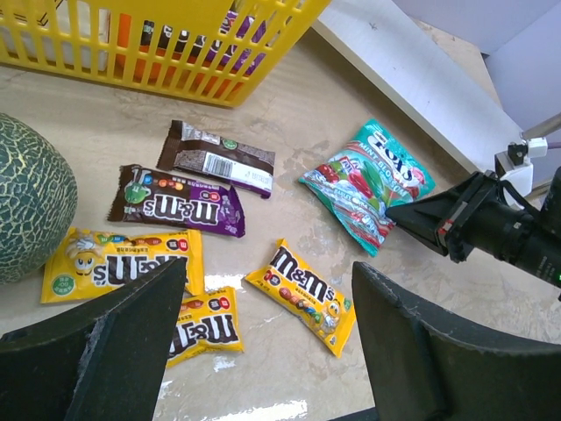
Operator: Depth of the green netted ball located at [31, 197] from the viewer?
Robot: 202 millimetres
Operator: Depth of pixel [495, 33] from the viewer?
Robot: 818 millimetres
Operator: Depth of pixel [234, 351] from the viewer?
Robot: 307 millimetres
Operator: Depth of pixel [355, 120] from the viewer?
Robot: 527 millimetres
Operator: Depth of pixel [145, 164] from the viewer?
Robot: 351 millimetres
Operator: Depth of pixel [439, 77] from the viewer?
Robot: 562 millimetres
